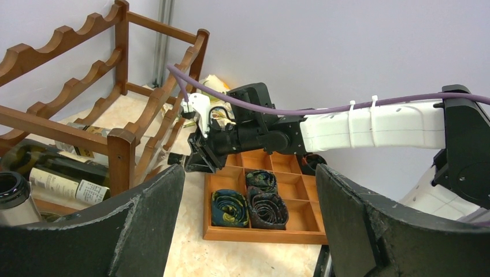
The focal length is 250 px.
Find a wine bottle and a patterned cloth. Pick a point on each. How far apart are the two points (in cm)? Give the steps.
Wine bottle: at (58, 171), depth ≈ 44.2 cm
Patterned cloth: at (229, 202), depth ≈ 54.5 cm
Gap across the image ≈ 30.8 cm
Depth gap = 54.5 - 44.2 = 10.3 cm
Distance = √(gap across the image² + depth gap²) = √(30.8² + 10.3²) = 32.5 cm
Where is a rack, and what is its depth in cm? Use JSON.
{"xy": [24, 57], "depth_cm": 36.9}
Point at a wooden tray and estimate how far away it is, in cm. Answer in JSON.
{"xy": [303, 232], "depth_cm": 54.5}
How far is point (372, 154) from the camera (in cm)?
69.6
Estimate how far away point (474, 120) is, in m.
0.256
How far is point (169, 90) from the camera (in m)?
0.420
